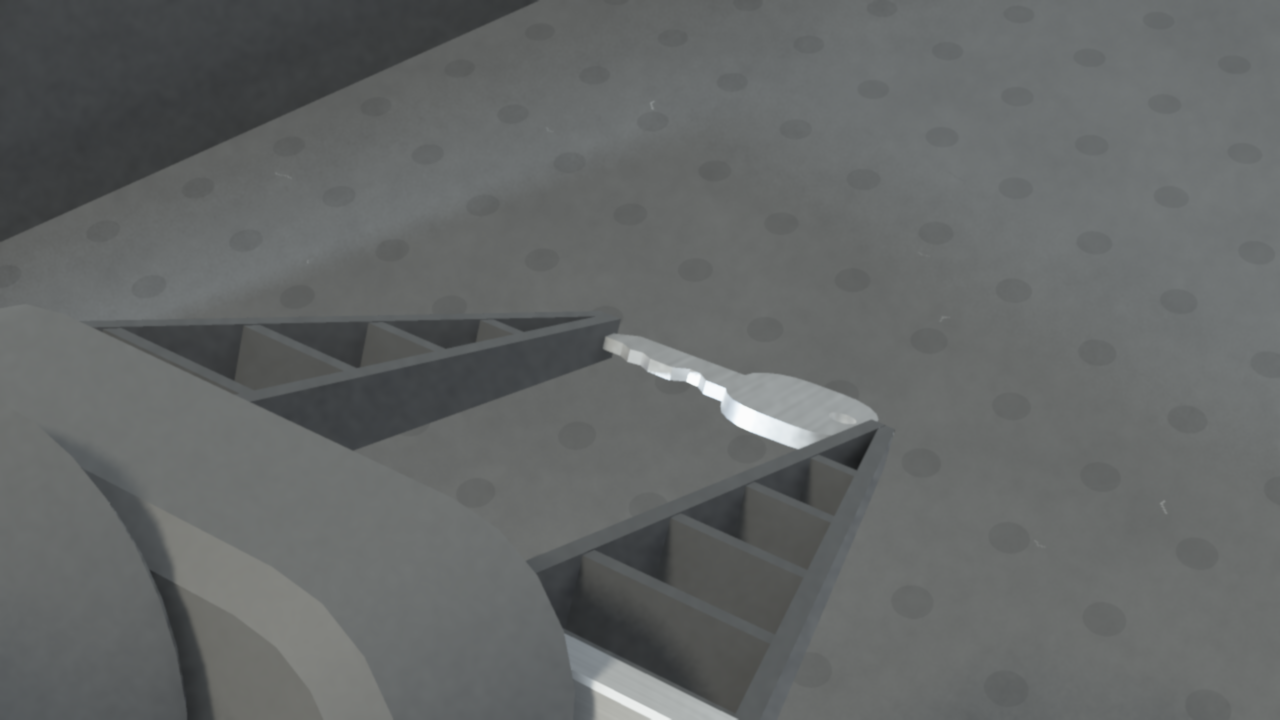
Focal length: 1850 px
Of the two, the point at [311, 608] and the key at pixel [752, 395], which is closest to the camera?
point at [311, 608]

If you measured straight from the point at [712, 626] to the key at pixel [752, 395] with a ruler, what would you get, in cm? Round it.
8

Between the point at [238, 376] and the point at [311, 608], how far is it, in cm? Round it.
10

What is the distance between the camera and the point at [206, 695], in cm? Round it.
14

quick check: the point at [712, 626] or the point at [119, 679] closer to cam?
point at [119, 679]

